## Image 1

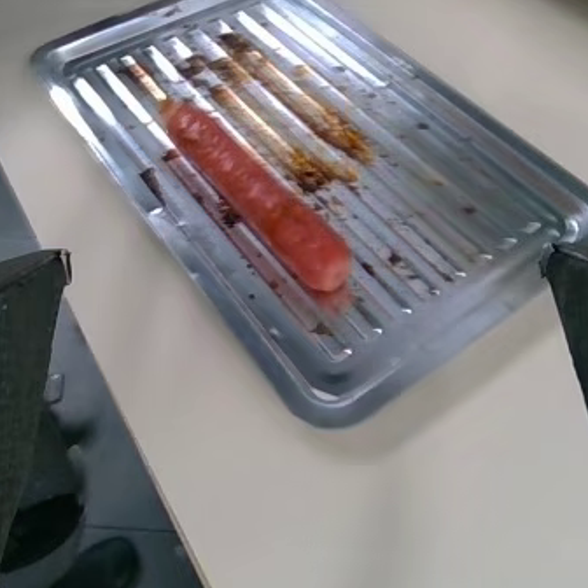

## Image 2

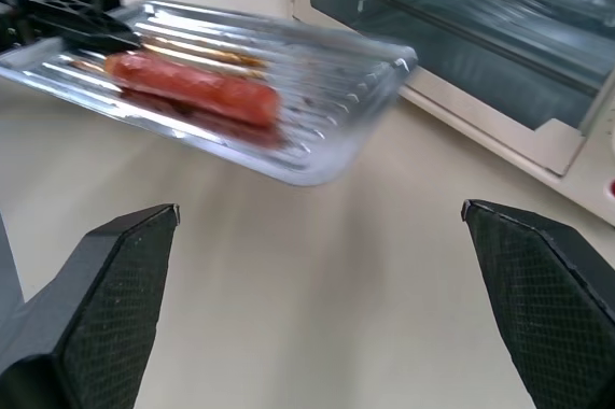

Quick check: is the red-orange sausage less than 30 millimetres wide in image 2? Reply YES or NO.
YES
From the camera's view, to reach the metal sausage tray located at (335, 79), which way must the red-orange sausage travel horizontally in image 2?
right
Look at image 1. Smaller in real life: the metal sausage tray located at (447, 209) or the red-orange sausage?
the red-orange sausage
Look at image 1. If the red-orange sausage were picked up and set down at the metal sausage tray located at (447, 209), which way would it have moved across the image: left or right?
right
